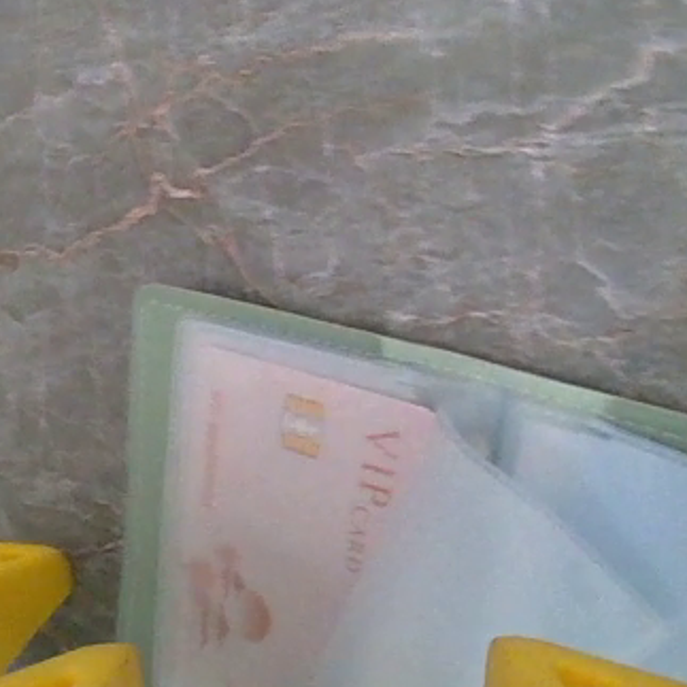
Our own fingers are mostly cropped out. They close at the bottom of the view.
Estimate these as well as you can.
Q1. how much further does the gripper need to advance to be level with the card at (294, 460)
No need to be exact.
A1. 7 centimeters

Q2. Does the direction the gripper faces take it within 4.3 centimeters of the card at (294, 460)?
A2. yes

